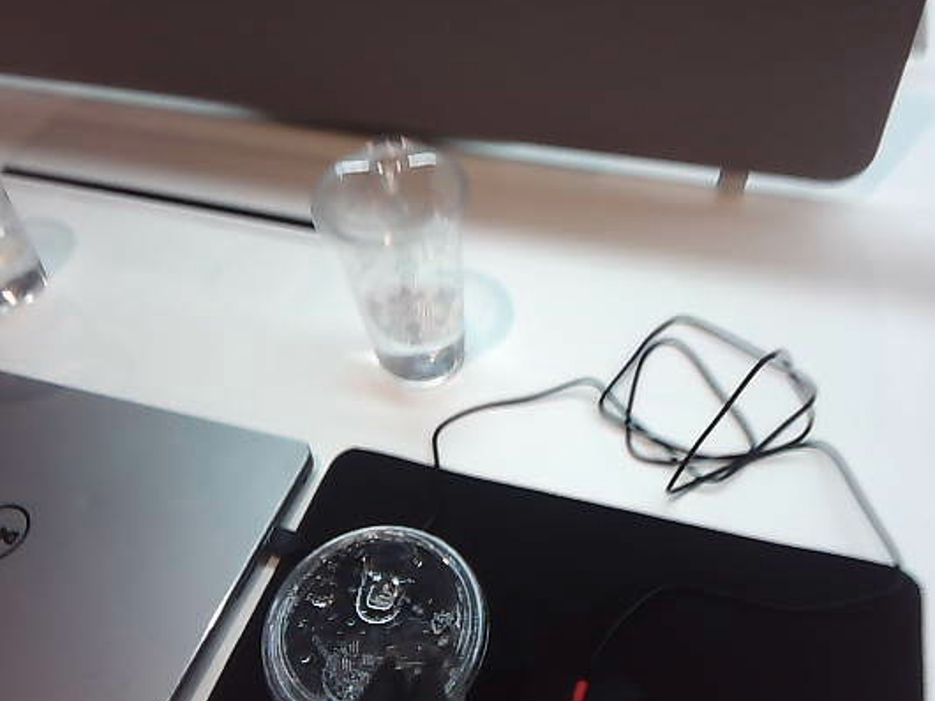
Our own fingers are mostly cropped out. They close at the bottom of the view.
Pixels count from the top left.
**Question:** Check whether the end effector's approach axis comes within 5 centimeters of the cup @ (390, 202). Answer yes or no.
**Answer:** no

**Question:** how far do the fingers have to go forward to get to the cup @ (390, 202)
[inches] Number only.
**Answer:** 16

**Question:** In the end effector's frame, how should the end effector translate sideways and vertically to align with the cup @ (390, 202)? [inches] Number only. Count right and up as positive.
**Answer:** -2, -3

